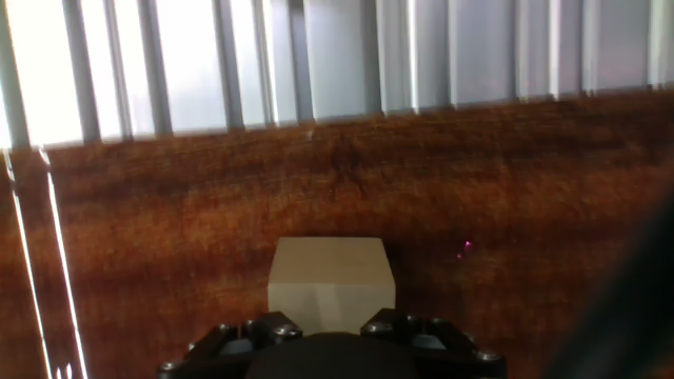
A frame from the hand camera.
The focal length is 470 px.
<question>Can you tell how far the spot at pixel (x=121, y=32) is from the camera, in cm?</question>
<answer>26.2</answer>
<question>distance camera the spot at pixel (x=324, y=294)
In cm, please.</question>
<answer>18.4</answer>
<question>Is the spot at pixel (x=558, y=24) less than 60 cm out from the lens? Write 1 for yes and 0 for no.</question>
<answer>1</answer>
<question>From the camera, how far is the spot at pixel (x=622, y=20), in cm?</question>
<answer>26.8</answer>
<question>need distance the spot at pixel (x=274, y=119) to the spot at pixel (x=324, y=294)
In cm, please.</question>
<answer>12.3</answer>
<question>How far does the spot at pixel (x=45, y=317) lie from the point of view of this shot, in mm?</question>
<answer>280</answer>
